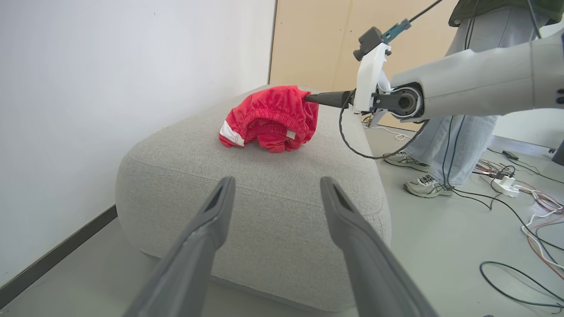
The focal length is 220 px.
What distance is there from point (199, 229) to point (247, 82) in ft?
5.038

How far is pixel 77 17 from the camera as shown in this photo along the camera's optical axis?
45.8 cm

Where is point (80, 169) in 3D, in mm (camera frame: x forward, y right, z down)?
(553, -536, 3)

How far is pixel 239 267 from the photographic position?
1.342 feet

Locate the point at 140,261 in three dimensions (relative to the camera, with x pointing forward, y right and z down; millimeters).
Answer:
(583, -392, 259)

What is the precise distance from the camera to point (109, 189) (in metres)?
0.656

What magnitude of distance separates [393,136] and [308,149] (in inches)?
63.62

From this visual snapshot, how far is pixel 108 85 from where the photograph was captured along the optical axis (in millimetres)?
572

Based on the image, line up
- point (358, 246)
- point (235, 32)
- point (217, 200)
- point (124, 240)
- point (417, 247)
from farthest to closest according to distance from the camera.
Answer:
point (235, 32), point (417, 247), point (124, 240), point (217, 200), point (358, 246)

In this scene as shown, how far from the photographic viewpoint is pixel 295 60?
1.803 meters

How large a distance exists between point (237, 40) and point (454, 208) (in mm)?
1398

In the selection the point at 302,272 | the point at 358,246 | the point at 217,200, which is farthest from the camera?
the point at 302,272

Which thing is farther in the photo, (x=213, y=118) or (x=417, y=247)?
(x=417, y=247)

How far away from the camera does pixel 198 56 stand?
90.1 centimetres

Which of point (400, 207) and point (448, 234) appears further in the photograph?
point (400, 207)

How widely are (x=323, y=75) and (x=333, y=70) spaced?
8.7 cm

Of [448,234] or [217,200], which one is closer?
[217,200]

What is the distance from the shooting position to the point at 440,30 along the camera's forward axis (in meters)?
1.499

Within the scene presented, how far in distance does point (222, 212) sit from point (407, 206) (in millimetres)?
1048

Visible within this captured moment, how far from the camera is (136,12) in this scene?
1.950 ft

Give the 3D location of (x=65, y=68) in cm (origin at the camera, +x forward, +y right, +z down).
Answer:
(46.3, -49.5, -23.1)

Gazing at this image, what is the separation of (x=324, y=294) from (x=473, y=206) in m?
1.044

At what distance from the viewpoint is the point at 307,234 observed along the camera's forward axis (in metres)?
0.346
